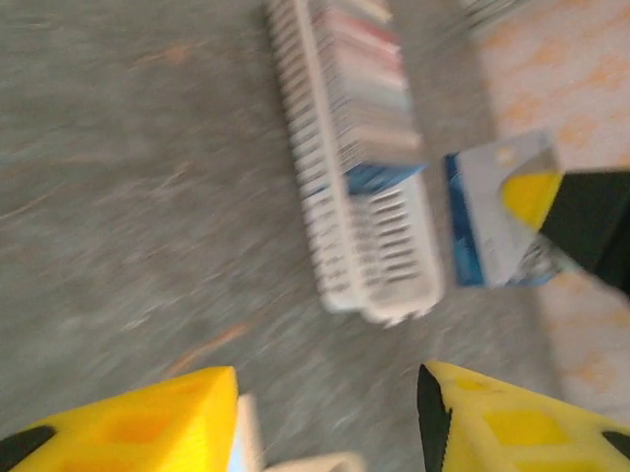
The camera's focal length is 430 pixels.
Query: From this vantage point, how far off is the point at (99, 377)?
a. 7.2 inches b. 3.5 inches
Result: a
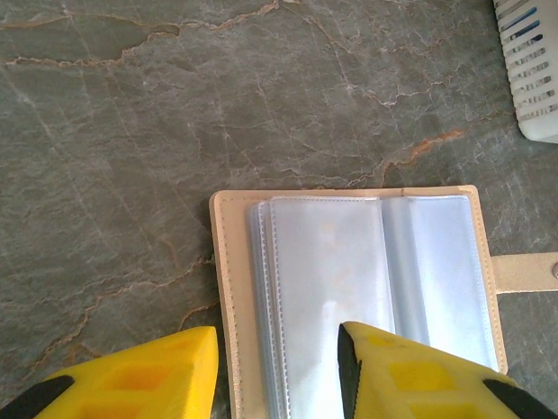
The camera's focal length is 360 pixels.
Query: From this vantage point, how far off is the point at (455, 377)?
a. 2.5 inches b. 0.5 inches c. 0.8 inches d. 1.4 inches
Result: a
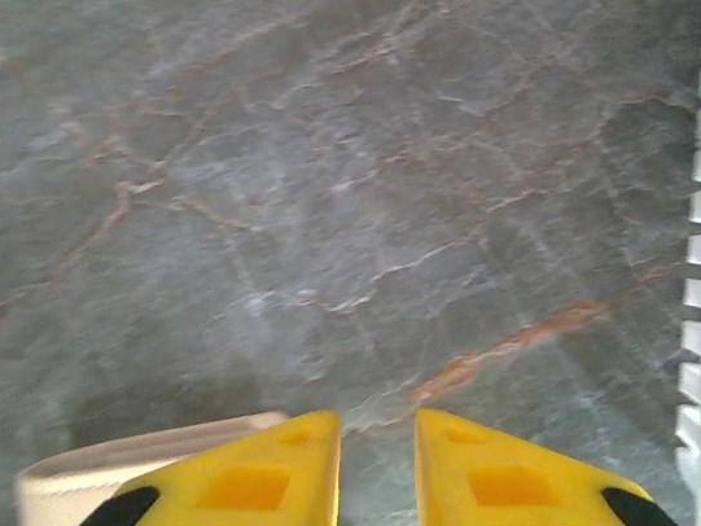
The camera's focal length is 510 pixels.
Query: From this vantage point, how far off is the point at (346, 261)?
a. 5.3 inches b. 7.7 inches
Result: a
